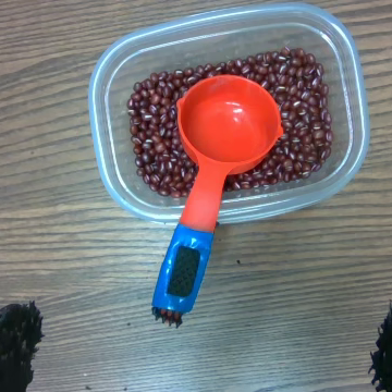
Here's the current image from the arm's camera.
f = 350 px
In the wrist cam view, is the tub at (346, 131) up or down from where the gripper points, and by how much?
0.7 in up
In this image, is the scoop at (227, 121) less than 3 in from the tips of the fingers?
[a] Yes [b] No
[b] No
Report the depth value at the tub at (346, 131).
[a] 8.2 in [b] 13.4 in
[a] 8.2 in
Relative to my fingertips, how far to the side is the tub at (346, 131)?
[a] 3.1 in right [b] 3.1 in left
[a] 3.1 in right
